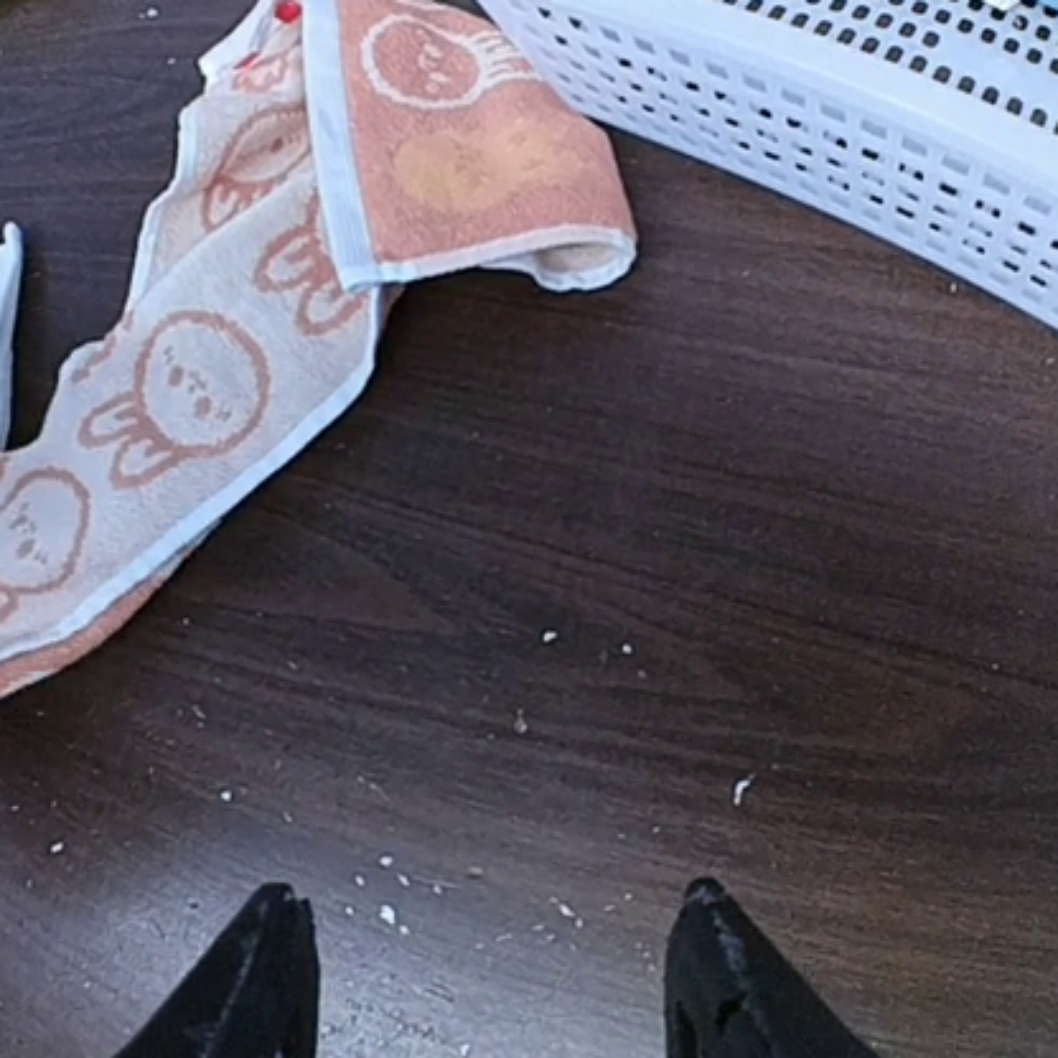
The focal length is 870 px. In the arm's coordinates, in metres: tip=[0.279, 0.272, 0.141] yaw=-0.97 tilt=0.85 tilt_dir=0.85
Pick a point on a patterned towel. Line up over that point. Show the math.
Patterned towel: pixel (372, 143)
Where the gripper would land: (620, 857)
Offset right in the image ≈ -0.056 m
Offset up in the image ≈ 0.207 m
Image right, in the arm's axes = (cos(yaw), sin(yaw)) = (cos(-0.97), sin(-0.97)) = (0.565, -0.825)
Image up, in the arm's axes = (-sin(yaw), cos(yaw)) = (0.825, 0.565)
Move = offset right × image right + offset up × image up = -0.056 × (0.565, -0.825) + 0.207 × (0.825, 0.565) = (0.139, 0.163) m
Target = tip + move = (0.279, 0.272) + (0.139, 0.163) = (0.418, 0.435) m
Distance to move = √(0.139² + 0.163²) = 0.214 m
Lined up before the move (within 0.02 m)? 0.214 ≥ 0.02, so no
